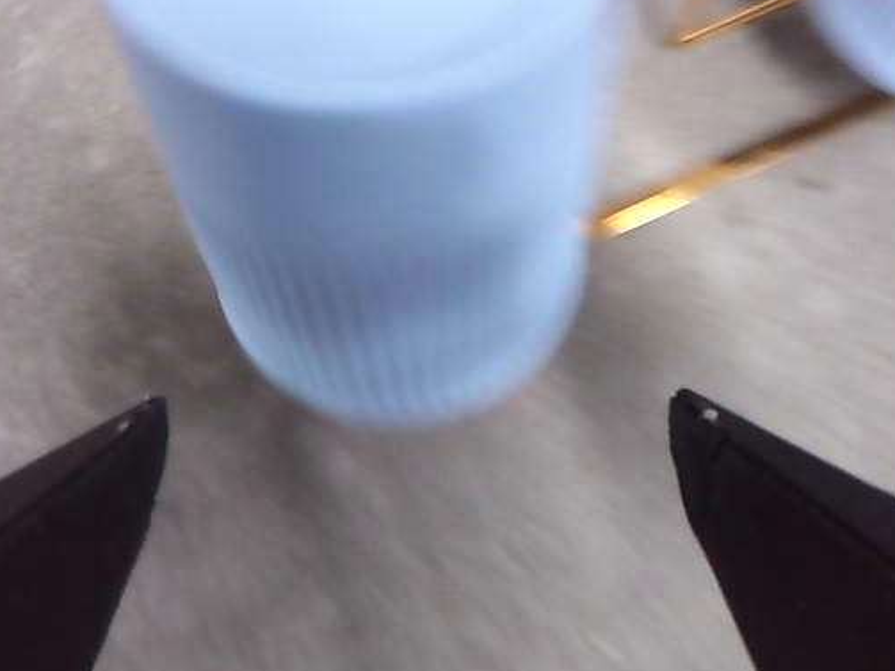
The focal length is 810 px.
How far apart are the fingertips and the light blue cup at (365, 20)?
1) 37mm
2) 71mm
2)
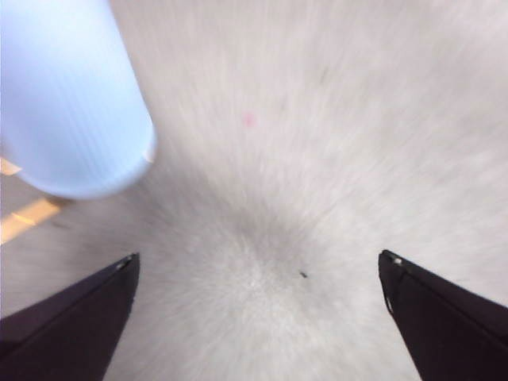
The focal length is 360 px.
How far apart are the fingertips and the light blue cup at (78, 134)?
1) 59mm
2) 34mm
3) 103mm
3)
